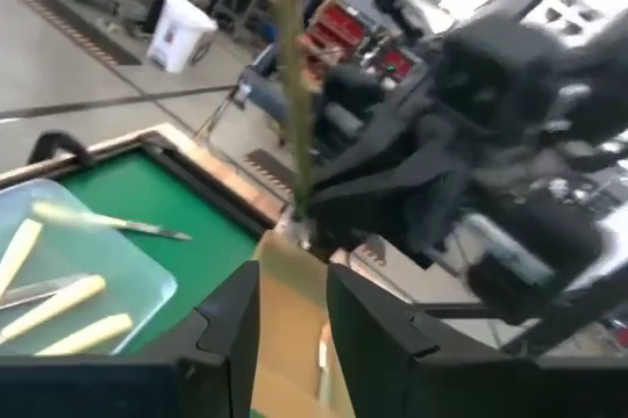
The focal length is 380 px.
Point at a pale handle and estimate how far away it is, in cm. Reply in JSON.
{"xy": [90, 285], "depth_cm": 39.3}
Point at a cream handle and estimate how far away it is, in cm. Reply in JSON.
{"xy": [28, 232], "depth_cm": 39.2}
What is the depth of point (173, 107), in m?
3.102
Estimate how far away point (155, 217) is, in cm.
55.5
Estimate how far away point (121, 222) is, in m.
0.495
